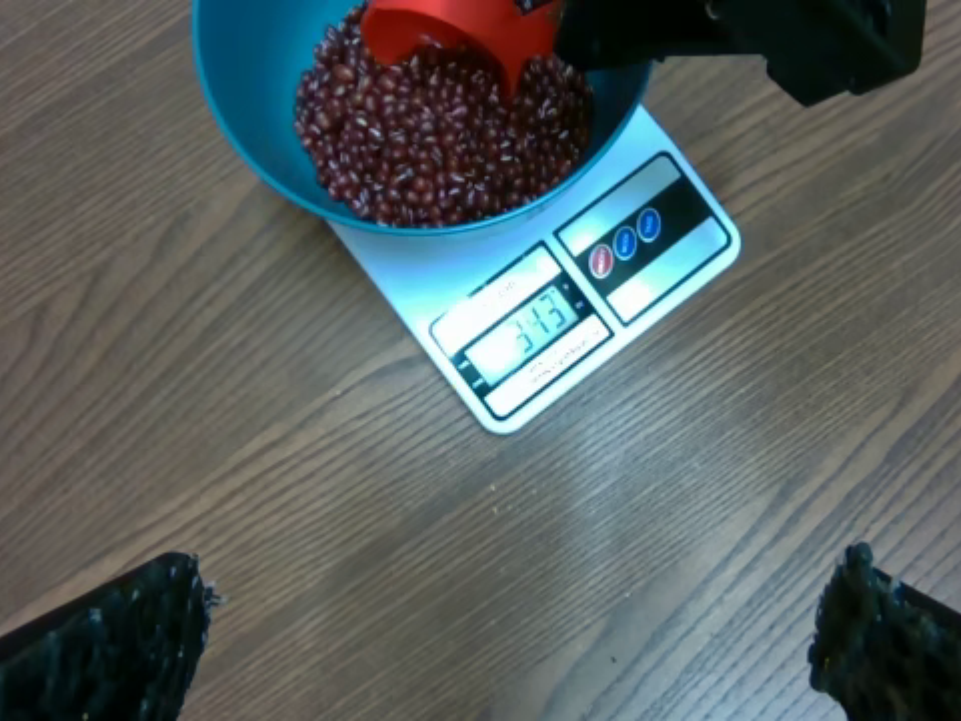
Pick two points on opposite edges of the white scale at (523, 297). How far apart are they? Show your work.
True span: about 15.2 cm
Edges: (414, 336), (671, 142)
Span in the image = sqrt((671 - 414)^2 + (336 - 142)^2) = 322 px
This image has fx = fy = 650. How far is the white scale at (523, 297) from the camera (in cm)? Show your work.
Depth = focal length * true span / span in the image = 650 * 15.2 / 322 = 30.7 cm
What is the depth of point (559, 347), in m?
0.302
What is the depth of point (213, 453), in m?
0.312
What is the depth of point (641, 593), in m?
0.304
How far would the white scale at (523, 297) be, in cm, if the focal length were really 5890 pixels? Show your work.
Depth = focal length * true span / span in the image = 5890 * 15.2 / 322 = 278.0 cm
